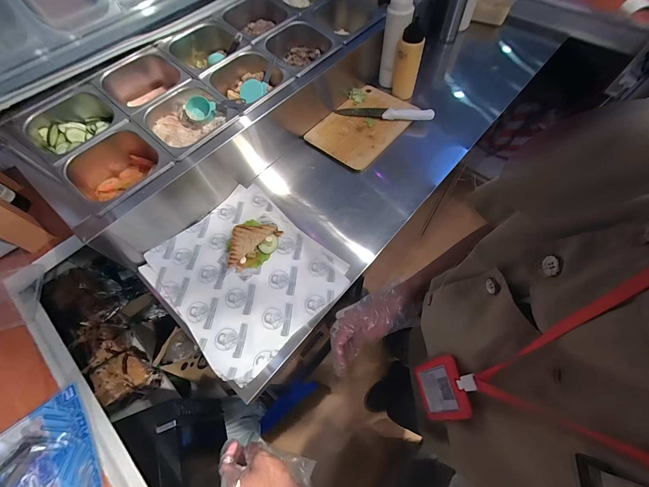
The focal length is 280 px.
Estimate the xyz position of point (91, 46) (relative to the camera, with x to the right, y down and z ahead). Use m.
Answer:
(-0.545, -0.461, 0.654)

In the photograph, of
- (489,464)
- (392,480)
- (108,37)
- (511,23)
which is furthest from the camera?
(511,23)

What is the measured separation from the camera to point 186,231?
65.0cm

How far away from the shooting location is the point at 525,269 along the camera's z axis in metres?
0.255

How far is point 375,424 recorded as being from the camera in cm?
116.5

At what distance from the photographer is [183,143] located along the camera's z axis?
0.607 metres

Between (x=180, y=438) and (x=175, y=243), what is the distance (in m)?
0.408

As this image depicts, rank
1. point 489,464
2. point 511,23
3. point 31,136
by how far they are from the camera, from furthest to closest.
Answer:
1. point 511,23
2. point 31,136
3. point 489,464

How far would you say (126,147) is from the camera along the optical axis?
2.026ft

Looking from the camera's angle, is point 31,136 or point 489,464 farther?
point 31,136

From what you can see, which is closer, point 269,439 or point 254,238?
point 254,238

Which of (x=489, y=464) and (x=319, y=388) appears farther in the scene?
(x=319, y=388)

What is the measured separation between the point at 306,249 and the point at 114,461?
467 millimetres

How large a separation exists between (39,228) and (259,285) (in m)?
0.447

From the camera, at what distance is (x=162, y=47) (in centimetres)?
68.5

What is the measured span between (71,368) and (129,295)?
42.3cm

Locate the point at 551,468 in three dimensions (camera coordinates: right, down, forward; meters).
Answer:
(0.177, 0.176, 0.217)

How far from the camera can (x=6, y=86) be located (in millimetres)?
586

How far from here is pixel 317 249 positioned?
24.36 inches

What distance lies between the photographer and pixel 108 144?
1.969ft

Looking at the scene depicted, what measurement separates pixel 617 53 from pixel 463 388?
4.581 ft

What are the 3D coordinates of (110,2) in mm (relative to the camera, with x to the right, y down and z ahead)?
(-509, -571, 663)

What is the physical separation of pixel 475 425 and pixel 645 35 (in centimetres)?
145.8
